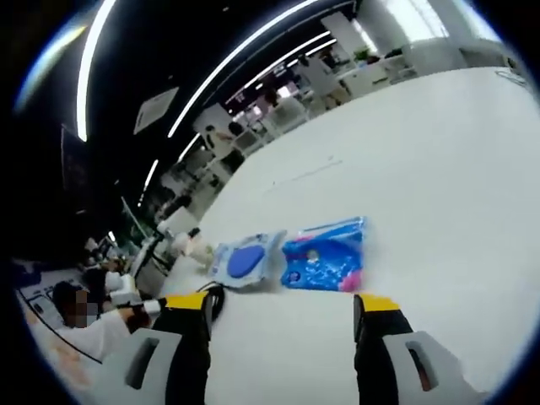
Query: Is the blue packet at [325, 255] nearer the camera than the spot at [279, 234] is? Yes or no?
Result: Yes
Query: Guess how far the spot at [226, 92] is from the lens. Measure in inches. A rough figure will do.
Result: About 144 inches
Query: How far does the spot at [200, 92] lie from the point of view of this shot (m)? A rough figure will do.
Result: About 3.21 metres
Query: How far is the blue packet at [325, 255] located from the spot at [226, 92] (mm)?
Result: About 4791 millimetres
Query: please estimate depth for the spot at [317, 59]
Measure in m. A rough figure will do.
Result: About 1.80 metres
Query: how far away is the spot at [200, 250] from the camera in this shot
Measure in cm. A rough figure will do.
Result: About 40 centimetres
